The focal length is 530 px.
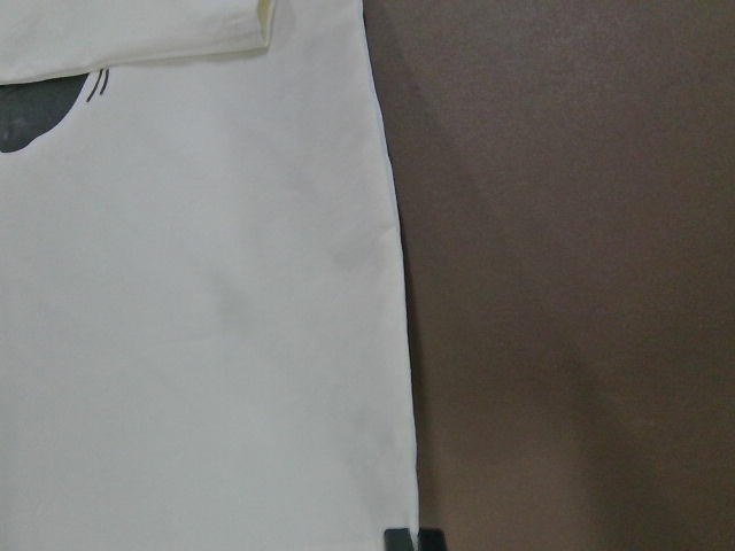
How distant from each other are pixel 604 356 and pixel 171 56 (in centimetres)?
25.8

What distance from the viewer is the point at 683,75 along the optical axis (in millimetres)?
201

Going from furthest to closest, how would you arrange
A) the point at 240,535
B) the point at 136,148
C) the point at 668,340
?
the point at 136,148 > the point at 240,535 > the point at 668,340

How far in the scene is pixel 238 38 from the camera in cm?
27.0

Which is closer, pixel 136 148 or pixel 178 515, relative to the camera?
pixel 178 515

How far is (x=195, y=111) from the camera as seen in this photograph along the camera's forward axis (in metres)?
0.275

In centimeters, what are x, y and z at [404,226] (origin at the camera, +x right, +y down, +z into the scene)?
(1.5, -2.0, 22.7)

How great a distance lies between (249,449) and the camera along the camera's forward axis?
0.233m

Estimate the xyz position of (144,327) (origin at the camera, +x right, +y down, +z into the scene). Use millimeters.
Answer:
(-111, 27, 263)

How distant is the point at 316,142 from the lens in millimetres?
248

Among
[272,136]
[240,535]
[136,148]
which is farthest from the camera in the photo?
[136,148]

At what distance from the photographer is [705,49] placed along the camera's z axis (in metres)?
0.200

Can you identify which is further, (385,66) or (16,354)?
(16,354)

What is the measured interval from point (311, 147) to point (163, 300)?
10.4 cm

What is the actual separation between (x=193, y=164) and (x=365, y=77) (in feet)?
0.320

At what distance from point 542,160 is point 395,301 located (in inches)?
3.24

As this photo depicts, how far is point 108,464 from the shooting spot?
0.256 m

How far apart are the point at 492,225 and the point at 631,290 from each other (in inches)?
2.23

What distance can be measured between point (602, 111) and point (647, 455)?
0.129 m

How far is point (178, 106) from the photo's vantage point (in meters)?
0.280

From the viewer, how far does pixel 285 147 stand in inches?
9.97

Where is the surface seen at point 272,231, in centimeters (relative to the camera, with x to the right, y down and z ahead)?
(-4.5, -2.0, 24.8)

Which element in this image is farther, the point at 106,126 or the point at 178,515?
the point at 106,126
